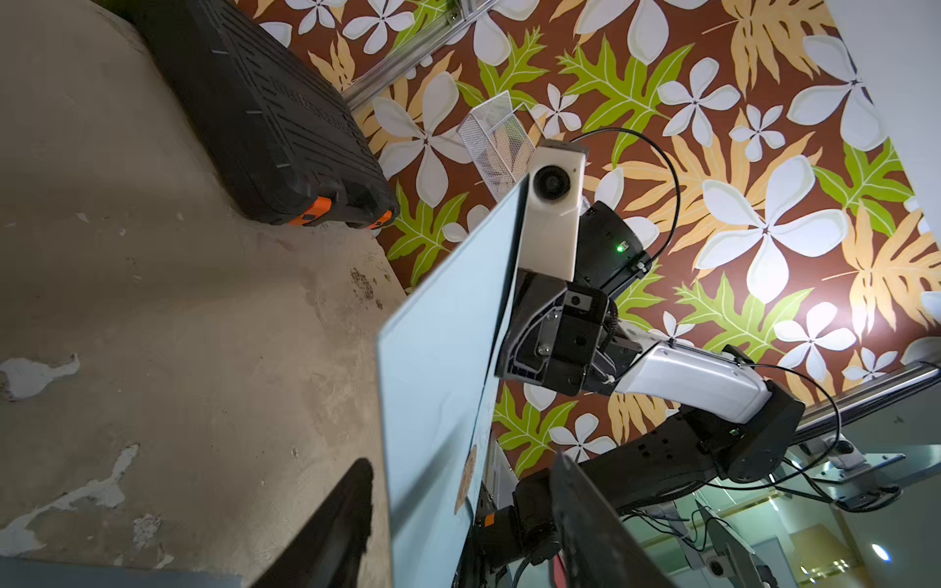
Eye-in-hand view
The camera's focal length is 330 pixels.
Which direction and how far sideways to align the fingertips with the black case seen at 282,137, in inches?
8.2 inches left
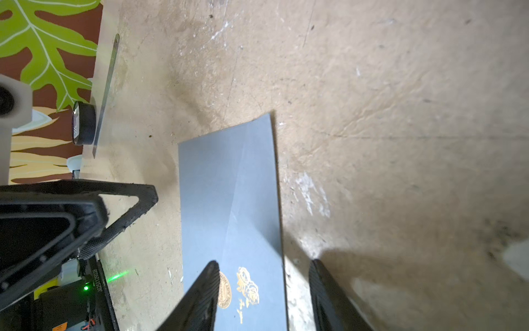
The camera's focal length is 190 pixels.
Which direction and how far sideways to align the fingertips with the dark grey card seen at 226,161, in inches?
1.1 inches left
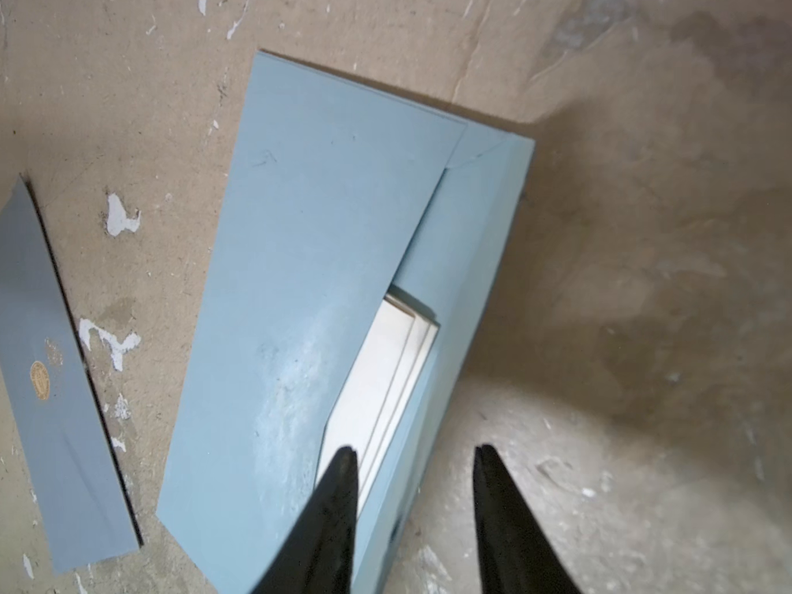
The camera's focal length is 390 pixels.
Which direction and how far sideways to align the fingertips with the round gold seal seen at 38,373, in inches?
9.6 inches left
